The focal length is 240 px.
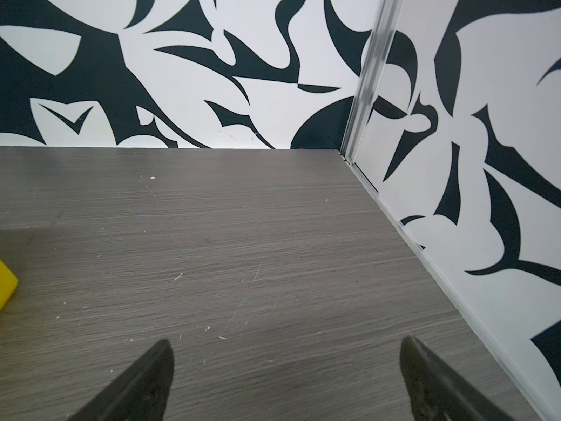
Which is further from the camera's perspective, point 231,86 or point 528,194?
point 231,86

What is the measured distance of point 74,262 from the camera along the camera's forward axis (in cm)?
28.4

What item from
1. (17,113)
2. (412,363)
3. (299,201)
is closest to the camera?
(412,363)

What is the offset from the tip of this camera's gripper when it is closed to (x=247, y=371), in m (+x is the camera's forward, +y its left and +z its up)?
(0.121, 0.032, -0.085)

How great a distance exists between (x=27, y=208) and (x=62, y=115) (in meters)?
0.218

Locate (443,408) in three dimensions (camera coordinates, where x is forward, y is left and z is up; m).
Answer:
(0.067, -0.048, -0.054)

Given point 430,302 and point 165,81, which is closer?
point 430,302

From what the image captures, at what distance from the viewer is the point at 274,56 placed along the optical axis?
46.3cm

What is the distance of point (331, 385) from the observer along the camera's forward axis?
0.692 feet

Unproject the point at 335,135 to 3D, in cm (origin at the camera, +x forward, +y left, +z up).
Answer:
(58.7, -13.8, 17.5)

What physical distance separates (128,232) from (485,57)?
0.507 metres

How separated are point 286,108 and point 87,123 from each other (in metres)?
0.400

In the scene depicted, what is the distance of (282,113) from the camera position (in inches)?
21.12

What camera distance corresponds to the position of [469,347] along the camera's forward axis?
0.813 ft

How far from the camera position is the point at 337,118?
0.561m

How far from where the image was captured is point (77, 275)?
27.1cm

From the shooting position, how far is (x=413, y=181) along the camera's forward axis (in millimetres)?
420

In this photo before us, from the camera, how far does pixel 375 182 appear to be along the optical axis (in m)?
0.526

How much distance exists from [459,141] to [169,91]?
1.682 ft

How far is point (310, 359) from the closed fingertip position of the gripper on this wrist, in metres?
0.157

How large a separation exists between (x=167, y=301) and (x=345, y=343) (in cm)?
19.1

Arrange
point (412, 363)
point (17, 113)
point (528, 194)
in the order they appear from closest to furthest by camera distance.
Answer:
point (412, 363)
point (528, 194)
point (17, 113)

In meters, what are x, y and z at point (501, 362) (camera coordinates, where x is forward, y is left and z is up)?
(0.246, -0.243, -0.155)

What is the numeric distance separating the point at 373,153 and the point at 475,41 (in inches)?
9.75

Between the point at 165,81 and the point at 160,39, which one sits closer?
the point at 160,39

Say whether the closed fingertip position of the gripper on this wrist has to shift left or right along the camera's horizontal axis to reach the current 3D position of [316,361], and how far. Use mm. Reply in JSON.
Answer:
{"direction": "right", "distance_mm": 31}

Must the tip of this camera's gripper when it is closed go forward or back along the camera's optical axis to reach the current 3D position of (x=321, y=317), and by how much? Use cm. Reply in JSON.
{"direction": "forward", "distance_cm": 16.3}
